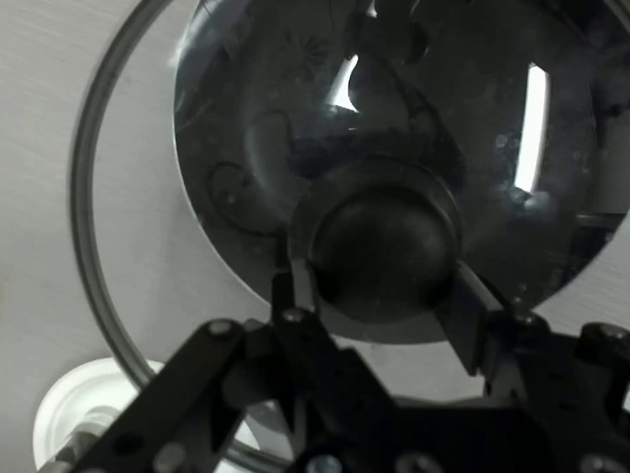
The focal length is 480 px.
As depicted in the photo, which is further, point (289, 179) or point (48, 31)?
point (48, 31)

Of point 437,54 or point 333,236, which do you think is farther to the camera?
point 437,54

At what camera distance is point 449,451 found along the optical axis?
3.43 inches

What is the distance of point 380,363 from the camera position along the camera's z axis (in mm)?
404

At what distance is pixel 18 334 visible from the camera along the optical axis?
44.0cm

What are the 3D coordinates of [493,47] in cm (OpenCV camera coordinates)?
(7.0, -7.4, 19.4)

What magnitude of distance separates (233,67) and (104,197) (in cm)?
24.5

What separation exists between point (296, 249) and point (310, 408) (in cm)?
8.1

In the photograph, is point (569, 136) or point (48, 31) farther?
point (48, 31)

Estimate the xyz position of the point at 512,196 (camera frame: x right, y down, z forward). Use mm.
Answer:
(83, -17, 207)

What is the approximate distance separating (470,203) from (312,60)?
89 millimetres

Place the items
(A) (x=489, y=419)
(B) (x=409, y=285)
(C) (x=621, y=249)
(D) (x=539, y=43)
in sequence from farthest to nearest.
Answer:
(C) (x=621, y=249), (D) (x=539, y=43), (B) (x=409, y=285), (A) (x=489, y=419)

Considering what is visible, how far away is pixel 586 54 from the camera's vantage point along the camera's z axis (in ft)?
0.638

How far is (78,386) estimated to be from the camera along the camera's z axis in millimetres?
431

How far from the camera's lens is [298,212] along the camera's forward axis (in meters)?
0.177

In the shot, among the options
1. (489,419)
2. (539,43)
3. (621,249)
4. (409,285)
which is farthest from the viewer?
(621,249)

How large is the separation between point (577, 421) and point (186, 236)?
34.6cm

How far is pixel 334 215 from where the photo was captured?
0.528 feet

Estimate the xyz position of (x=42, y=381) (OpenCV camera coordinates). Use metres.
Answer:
(-0.262, 0.140, 0.450)

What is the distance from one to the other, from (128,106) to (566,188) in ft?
1.026

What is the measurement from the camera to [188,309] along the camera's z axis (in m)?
0.414

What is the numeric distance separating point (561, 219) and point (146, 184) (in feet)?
0.995

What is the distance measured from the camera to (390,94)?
19.9cm
